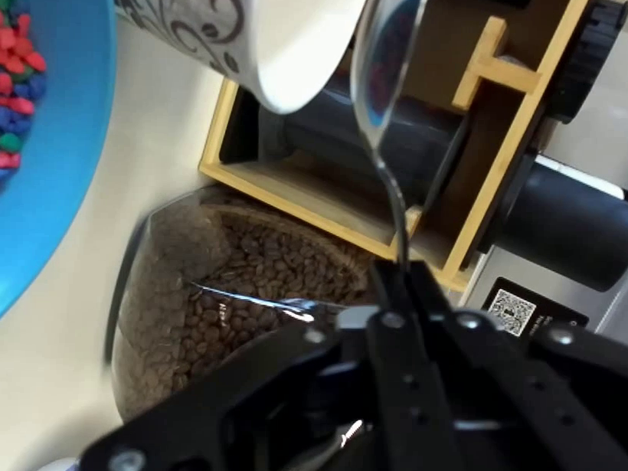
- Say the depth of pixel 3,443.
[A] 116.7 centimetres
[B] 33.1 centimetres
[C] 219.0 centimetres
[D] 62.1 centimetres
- [B]
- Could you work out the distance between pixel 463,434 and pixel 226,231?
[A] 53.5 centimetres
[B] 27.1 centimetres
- [B]
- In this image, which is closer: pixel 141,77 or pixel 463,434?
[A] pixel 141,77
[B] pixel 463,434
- [B]
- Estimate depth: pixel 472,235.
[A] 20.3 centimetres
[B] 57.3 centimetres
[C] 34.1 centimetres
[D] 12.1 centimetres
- [C]
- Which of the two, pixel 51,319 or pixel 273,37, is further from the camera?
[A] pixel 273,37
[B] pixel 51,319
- [B]
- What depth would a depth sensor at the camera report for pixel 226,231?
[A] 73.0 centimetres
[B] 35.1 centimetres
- [B]
